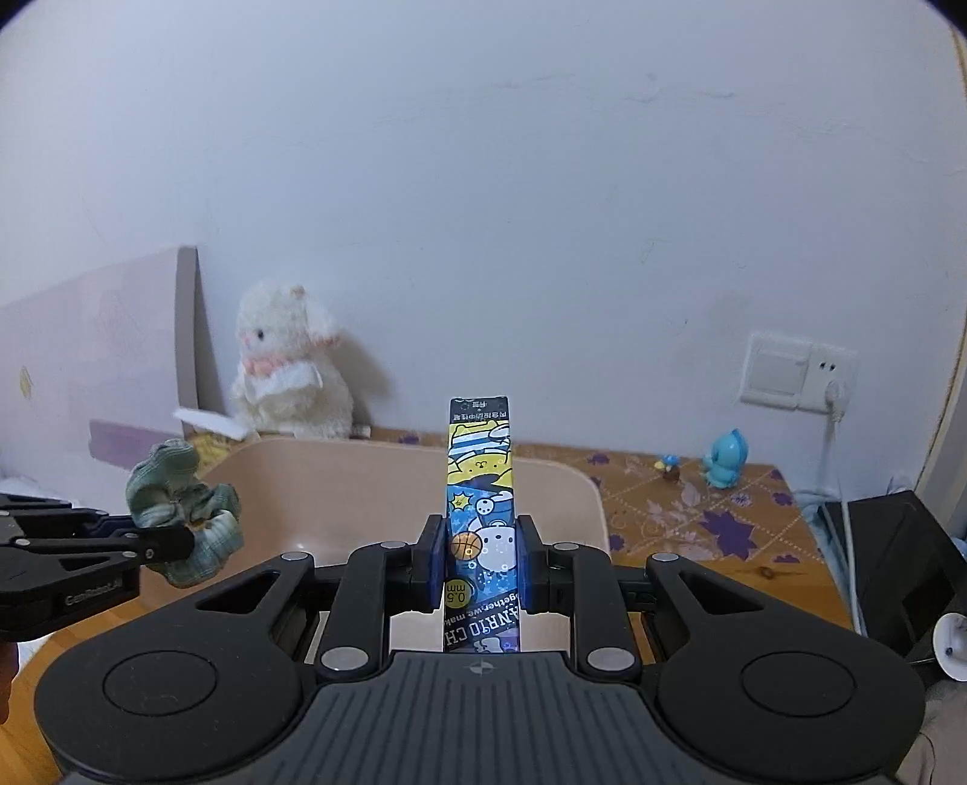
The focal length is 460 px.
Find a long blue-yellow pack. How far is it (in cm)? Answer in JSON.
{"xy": [481, 617], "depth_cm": 11.3}
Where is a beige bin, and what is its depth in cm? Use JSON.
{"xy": [327, 500], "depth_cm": 38.6}
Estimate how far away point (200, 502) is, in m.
0.231
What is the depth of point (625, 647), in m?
0.060
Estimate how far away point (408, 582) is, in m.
0.093
